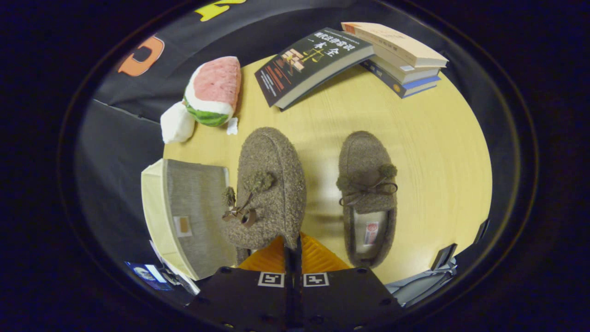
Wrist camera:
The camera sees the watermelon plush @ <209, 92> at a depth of 25.6 cm.
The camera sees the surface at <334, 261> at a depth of 8.2 cm.
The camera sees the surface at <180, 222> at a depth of 17.1 cm.
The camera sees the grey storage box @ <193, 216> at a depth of 20.3 cm.
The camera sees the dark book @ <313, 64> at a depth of 21.9 cm.
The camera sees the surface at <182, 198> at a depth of 19.1 cm.
